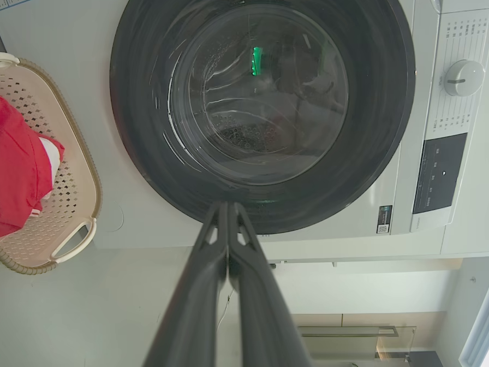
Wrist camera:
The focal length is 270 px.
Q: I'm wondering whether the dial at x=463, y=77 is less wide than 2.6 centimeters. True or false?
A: False.
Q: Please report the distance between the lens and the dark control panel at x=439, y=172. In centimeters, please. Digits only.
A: 44.0
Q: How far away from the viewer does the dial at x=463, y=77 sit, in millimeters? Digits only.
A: 360
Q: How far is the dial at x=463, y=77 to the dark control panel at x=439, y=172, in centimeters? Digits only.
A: 15.5
